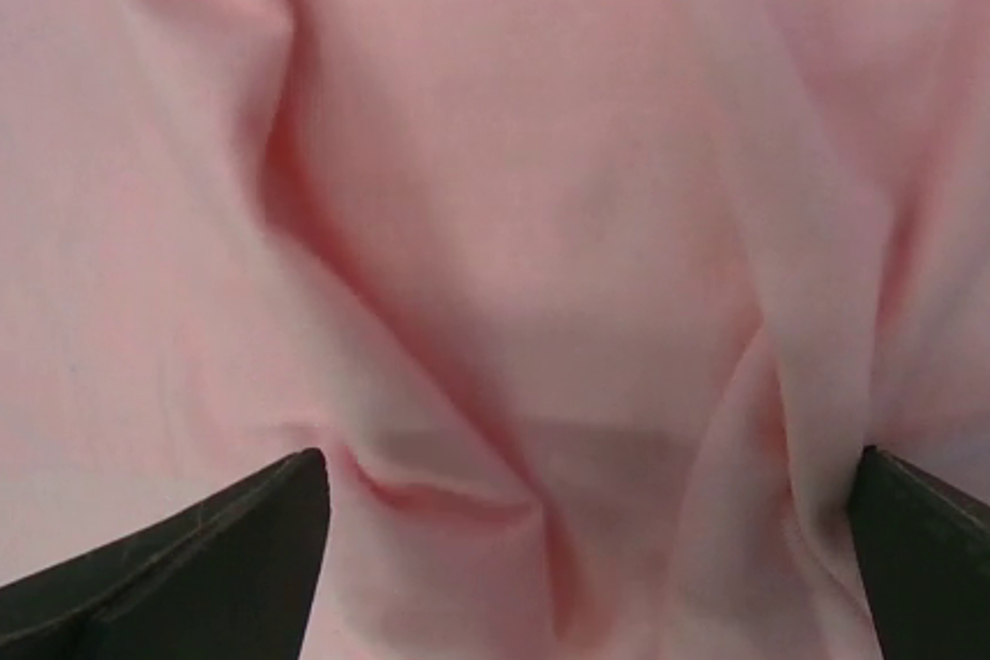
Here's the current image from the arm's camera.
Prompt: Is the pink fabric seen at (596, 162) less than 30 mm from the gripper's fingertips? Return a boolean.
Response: False

